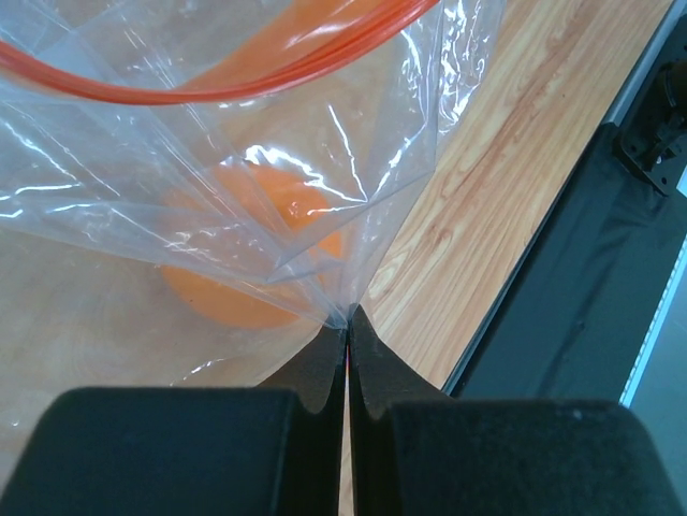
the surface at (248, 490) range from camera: 29 mm
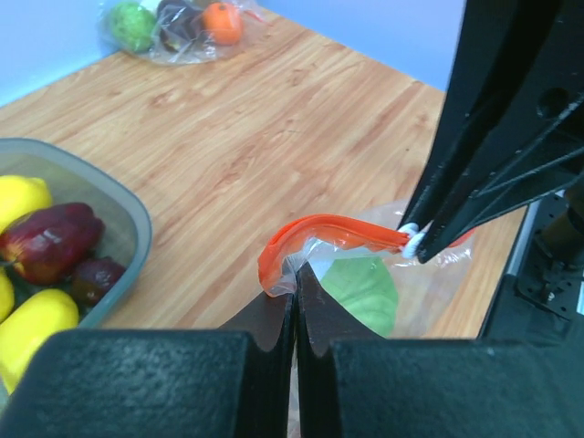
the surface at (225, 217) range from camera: 449 mm
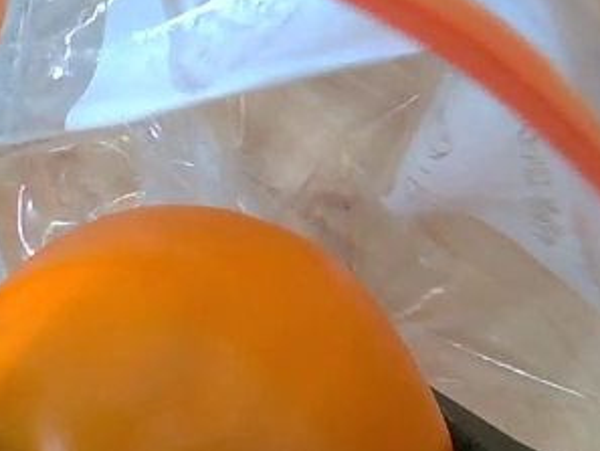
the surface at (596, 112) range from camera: 186 mm
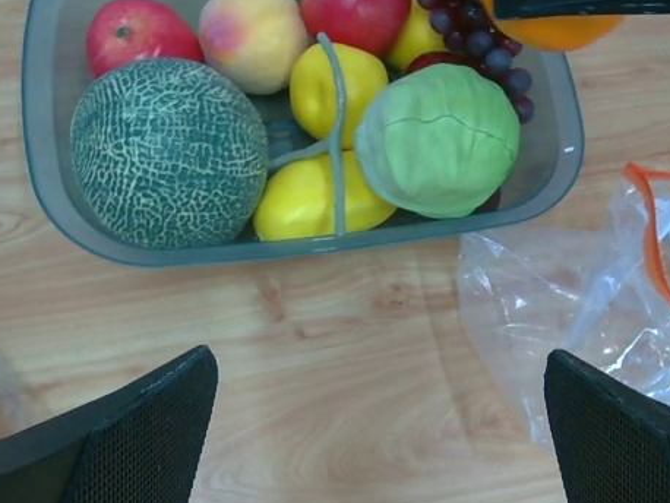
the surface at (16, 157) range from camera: 445 mm
